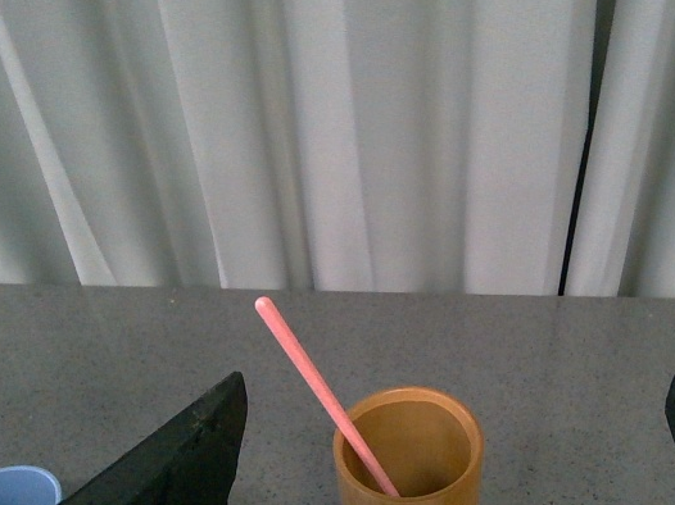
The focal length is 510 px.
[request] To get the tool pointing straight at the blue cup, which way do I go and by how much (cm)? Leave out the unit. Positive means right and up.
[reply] (-22.8, -18.7)
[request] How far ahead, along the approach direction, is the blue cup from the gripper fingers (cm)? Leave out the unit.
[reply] 11.5
